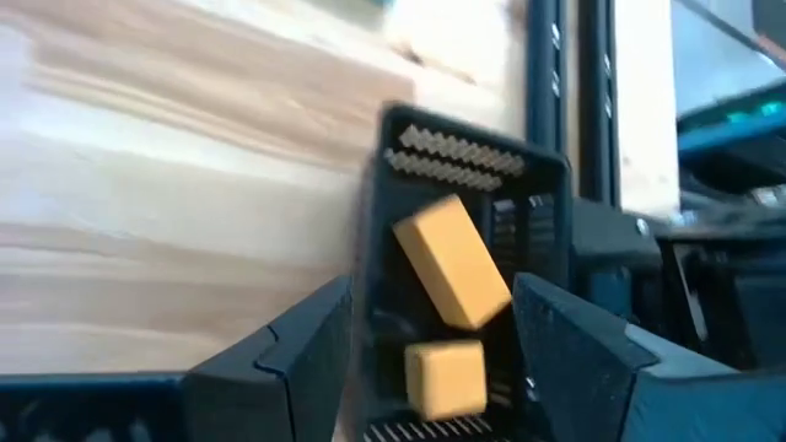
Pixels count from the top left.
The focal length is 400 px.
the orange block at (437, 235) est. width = 38 millimeters
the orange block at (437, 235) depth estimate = 200 millimeters
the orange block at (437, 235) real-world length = 66 millimeters
